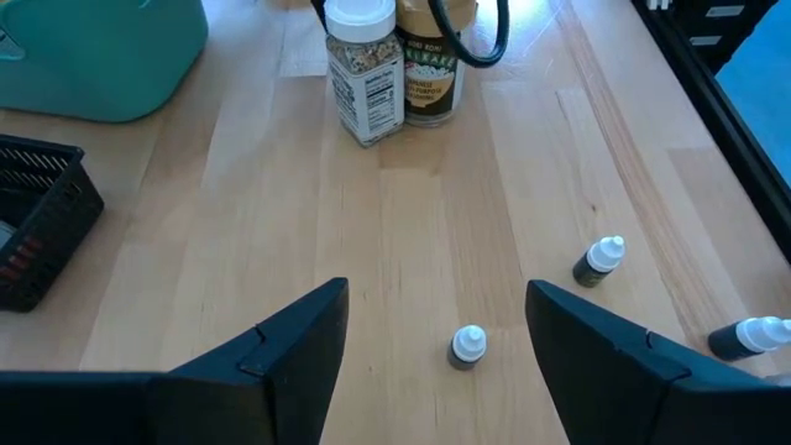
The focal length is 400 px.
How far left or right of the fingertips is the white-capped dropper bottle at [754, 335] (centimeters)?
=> It's 18.4 cm right.
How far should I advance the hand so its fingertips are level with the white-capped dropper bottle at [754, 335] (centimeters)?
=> I'd say 8.8 cm.
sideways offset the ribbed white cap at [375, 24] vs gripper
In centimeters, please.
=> Approximately 2.5 cm left.
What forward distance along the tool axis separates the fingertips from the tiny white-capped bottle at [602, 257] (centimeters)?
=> Close to 12.2 cm.
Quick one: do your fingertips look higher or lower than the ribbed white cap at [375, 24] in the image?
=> In the image, the fingertips appear lower than the ribbed white cap at [375, 24].
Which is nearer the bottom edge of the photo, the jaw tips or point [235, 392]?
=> Point [235, 392] is nearer the bottom of the photo than the jaw tips.
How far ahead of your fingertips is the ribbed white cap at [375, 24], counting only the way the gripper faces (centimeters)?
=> I'd say 17.3 cm.
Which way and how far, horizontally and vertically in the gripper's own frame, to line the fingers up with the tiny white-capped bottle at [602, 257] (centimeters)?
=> The alignment correction needed for the tiny white-capped bottle at [602, 257] in the end effector's frame is 11.1 cm right and 4.4 cm down.
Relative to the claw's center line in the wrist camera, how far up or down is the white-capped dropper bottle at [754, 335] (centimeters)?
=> Moving 7.5 cm down aligns it.
